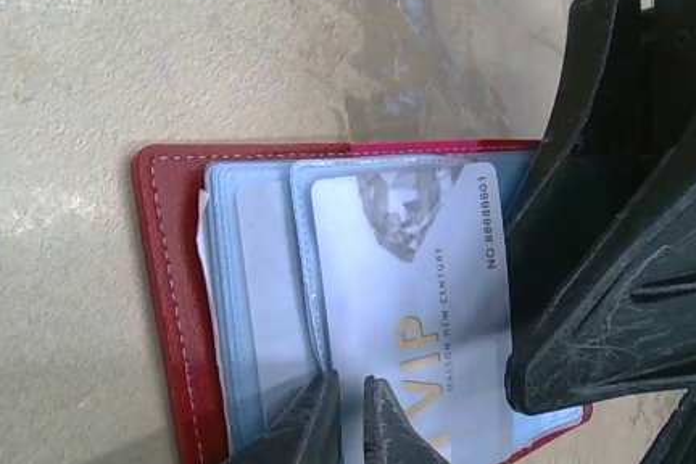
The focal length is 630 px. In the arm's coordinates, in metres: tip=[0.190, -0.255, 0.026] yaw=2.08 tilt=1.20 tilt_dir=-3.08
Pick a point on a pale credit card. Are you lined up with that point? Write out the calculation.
Pale credit card: at (408, 236)
Where the gripper would land, going straight down: (348, 392)
Gap right in the image ≈ 0.010 m
Gap up in the image ≈ 0.038 m
Image right, in the arm's axes = (cos(yaw), sin(yaw)) = (cos(2.08), sin(2.08)) = (-0.487, 0.873)
Image up, in the arm's axes = (-sin(yaw), cos(yaw)) = (-0.873, -0.487)
Move = gap right × image right + gap up × image up = 0.010 × (-0.487, 0.873) + 0.038 × (-0.873, -0.487) = (-0.038, -0.010) m
Goal = tip + move = (0.190, -0.255) + (-0.038, -0.010) = (0.152, -0.265) m
Length of the move = √((-0.038)² + (-0.010)²) = 0.039 m
Lined up (within 0.02 m)? 0.039 ≥ 0.02, so no
